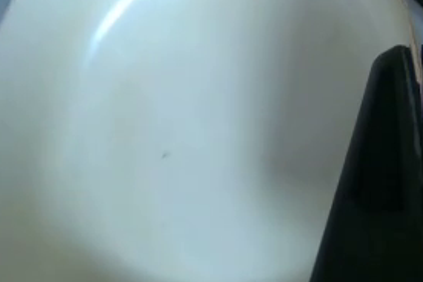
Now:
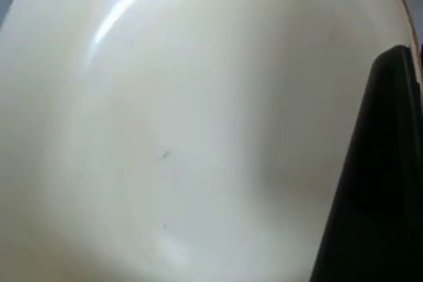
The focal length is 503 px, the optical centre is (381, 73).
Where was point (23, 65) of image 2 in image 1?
moved
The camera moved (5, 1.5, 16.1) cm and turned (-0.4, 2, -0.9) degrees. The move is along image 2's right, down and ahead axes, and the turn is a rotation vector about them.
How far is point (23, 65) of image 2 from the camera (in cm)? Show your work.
Same point in image 1: it moved, so can't triangulate
Depth ≈ 15.5 cm
